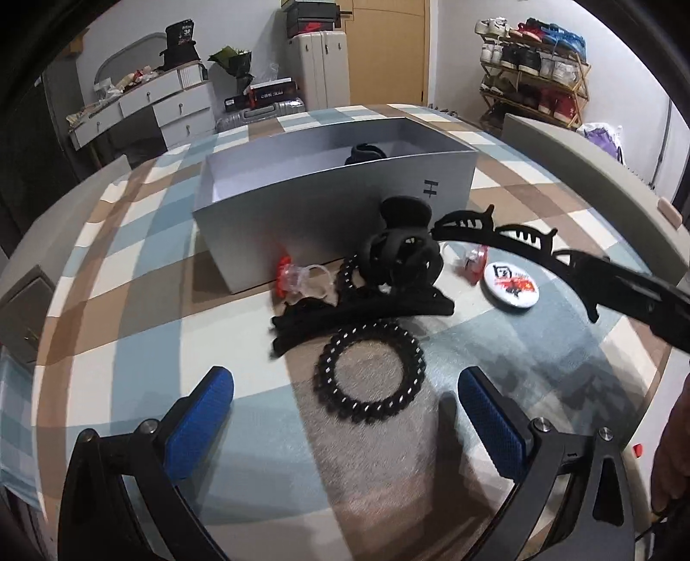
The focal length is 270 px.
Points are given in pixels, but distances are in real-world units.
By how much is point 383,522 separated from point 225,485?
0.235 ft

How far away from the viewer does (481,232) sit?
10.1 cm

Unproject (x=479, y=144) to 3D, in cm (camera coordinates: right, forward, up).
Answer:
(20.9, 32.9, 23.5)

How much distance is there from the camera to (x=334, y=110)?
0.466 m

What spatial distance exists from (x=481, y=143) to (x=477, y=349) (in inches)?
14.69

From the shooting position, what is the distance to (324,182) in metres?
0.128

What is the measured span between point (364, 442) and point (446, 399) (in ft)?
0.142

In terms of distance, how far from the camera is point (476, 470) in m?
0.089

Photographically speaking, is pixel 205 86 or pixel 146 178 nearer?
pixel 146 178

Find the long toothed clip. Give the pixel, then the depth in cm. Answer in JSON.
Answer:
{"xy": [496, 233], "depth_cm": 9.7}

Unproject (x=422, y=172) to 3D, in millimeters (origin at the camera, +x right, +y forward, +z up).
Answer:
(46, 144, 74)

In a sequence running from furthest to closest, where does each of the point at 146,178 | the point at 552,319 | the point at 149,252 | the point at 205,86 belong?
the point at 205,86 > the point at 146,178 > the point at 149,252 > the point at 552,319

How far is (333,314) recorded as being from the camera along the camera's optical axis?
13.1 centimetres

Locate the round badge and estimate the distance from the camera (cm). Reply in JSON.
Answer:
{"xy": [511, 283], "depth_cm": 14.6}

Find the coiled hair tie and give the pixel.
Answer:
(371, 373)

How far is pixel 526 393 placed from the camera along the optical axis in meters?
0.109

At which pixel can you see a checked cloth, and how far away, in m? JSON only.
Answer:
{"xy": [142, 345], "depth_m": 0.136}

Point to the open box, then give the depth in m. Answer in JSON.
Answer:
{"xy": [328, 203], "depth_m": 0.138}

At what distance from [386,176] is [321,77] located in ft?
5.070

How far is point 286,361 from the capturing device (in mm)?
130

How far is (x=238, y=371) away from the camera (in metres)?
0.127

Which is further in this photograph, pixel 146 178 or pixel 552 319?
pixel 146 178
